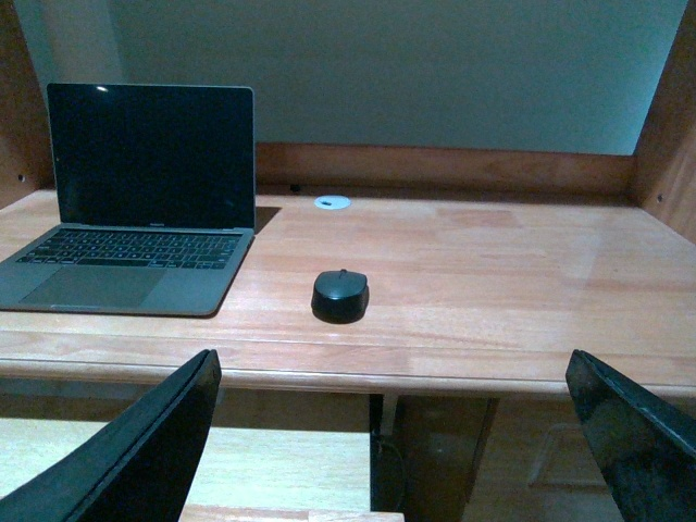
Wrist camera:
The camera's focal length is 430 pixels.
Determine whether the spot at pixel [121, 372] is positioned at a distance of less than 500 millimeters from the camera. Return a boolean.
true
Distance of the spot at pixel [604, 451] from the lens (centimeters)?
approx. 8.8 centimeters
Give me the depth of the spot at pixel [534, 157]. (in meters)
approx. 0.798 meters
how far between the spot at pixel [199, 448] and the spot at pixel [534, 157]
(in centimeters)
approx. 83.5 centimeters
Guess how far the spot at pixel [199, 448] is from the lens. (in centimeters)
approx. 9.3 centimeters
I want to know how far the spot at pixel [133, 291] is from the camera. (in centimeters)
approx. 48.6 centimeters
